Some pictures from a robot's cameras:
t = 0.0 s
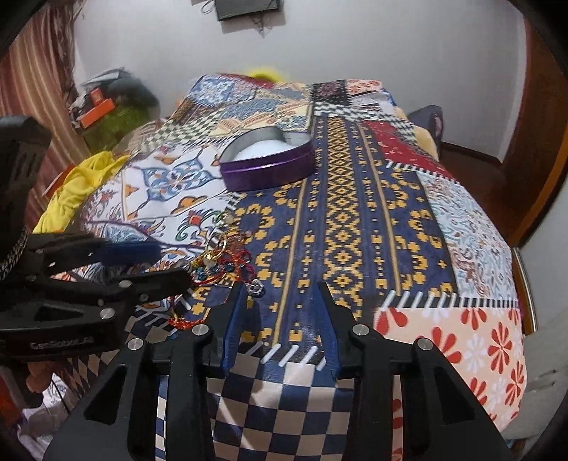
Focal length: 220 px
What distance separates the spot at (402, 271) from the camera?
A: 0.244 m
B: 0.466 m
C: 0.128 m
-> C
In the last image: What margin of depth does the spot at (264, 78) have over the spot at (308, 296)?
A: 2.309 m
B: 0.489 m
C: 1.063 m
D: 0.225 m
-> C
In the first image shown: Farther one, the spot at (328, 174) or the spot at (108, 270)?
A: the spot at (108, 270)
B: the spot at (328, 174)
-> B
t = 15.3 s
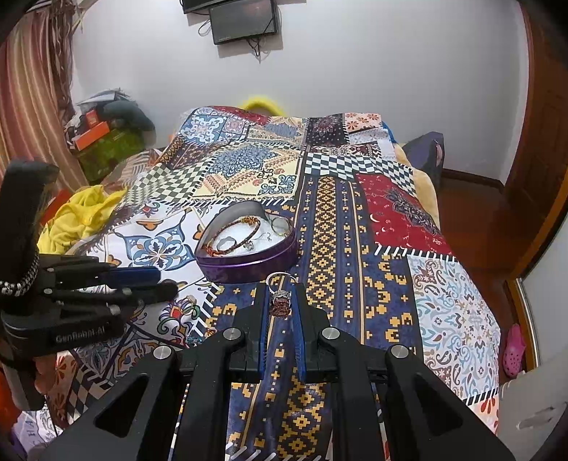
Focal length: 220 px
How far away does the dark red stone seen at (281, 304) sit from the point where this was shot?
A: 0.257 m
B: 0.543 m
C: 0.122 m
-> C
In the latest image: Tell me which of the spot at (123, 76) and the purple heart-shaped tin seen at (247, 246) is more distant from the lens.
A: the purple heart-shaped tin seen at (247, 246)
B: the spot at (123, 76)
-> B
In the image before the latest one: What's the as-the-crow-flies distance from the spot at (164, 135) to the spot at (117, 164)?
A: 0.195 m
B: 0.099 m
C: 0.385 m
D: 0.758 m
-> A
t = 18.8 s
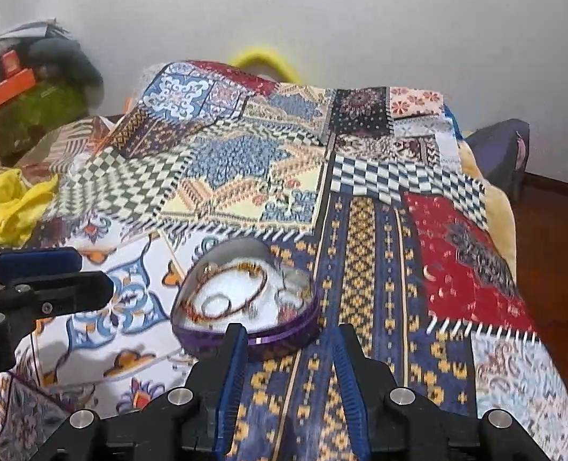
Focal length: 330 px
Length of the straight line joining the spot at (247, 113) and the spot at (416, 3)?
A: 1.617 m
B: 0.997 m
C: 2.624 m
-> B
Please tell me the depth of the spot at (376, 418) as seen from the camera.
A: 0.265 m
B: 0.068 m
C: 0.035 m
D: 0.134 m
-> B
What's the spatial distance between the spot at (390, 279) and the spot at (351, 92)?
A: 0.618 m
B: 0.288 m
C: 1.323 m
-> A
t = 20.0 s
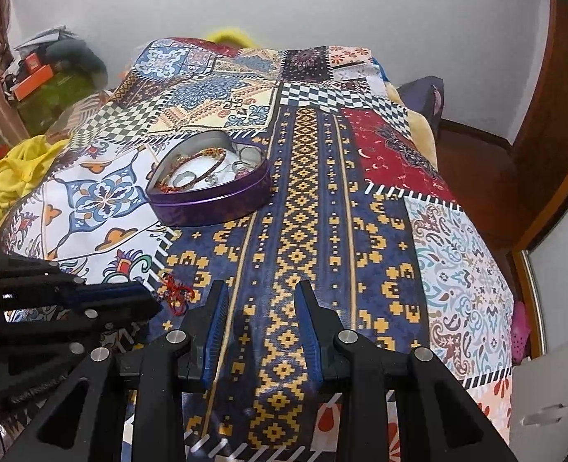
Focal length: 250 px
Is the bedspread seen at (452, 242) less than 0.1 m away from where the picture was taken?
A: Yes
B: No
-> B
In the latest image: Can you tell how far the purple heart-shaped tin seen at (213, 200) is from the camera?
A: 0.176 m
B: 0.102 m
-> A
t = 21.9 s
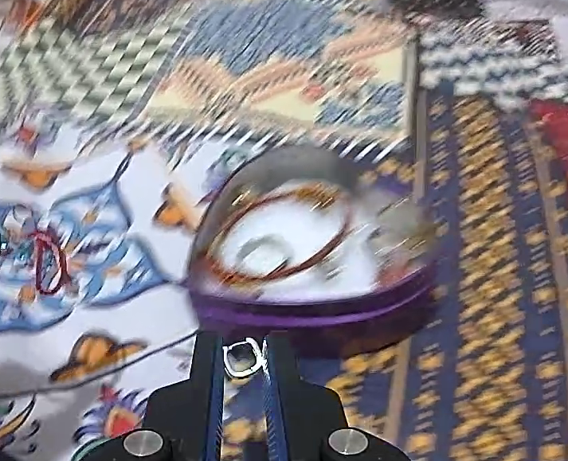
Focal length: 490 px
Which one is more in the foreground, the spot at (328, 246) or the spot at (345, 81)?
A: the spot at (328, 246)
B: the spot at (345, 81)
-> A
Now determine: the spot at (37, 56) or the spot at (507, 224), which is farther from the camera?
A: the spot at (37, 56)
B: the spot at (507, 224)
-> A
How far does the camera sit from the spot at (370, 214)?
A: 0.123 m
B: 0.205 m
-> B
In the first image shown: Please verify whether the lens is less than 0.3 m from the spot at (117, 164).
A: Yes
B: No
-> B
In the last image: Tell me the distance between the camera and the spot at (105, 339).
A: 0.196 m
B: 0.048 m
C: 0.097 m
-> A
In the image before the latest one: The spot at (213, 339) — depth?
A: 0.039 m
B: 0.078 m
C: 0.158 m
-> B
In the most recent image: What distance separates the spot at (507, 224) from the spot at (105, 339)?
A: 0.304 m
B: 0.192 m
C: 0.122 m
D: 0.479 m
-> B
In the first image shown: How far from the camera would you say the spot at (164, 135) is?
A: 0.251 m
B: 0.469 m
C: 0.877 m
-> B
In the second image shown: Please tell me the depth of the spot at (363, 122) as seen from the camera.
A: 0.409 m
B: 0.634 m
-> B
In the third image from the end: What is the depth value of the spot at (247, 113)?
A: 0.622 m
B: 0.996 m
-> A
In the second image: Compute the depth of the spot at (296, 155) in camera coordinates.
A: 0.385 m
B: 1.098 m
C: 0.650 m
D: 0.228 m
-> A
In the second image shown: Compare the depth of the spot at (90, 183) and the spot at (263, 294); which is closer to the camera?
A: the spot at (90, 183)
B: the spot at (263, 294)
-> B
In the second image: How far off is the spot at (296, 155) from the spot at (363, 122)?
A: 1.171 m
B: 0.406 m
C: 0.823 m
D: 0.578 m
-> B
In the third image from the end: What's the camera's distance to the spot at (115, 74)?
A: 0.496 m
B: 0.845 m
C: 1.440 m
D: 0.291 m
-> C
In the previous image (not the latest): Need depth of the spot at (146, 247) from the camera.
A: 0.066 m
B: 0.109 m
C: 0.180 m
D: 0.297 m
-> C
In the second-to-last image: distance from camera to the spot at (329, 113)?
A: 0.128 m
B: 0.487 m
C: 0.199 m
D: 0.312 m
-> D
